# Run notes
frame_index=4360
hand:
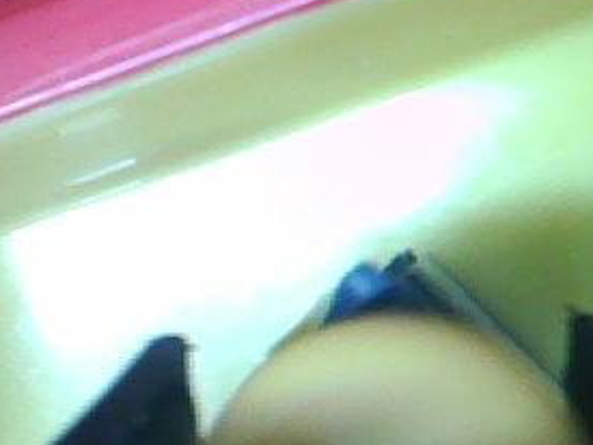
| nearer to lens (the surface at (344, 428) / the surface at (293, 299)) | The surface at (344, 428). |
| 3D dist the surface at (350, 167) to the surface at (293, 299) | 2.4cm. |
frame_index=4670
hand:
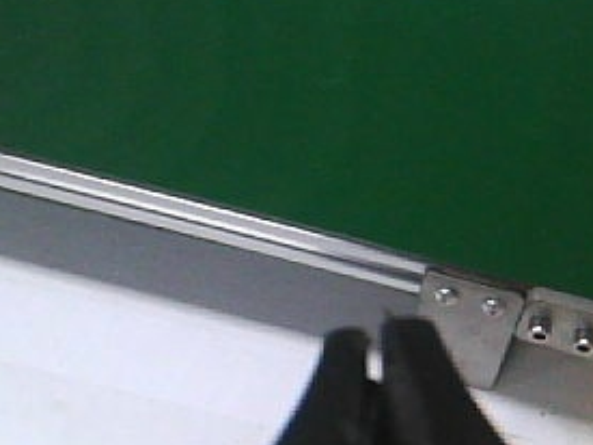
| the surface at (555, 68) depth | 38.4cm. |
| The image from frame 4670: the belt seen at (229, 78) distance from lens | 37.7cm. |
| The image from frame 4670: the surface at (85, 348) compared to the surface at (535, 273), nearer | The surface at (535, 273). |
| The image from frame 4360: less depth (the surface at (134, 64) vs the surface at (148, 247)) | The surface at (134, 64). |
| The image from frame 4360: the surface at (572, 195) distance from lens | 16.4cm. |
